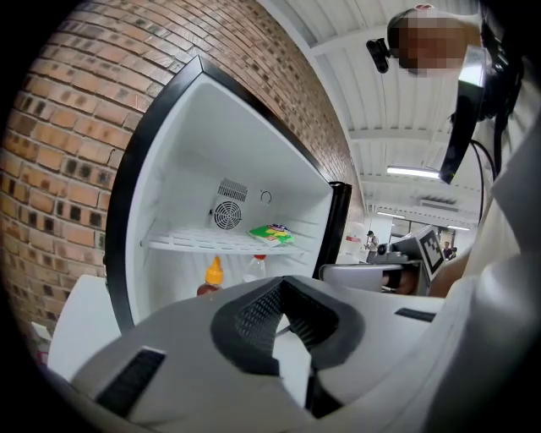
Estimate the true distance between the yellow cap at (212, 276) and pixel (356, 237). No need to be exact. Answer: 166 cm
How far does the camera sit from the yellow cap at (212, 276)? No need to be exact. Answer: 19 cm
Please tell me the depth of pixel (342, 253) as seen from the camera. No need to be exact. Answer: 147 cm
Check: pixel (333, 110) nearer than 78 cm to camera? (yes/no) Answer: no
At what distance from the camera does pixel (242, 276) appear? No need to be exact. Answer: 40 cm
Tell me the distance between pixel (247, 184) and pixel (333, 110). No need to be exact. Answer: 154 cm
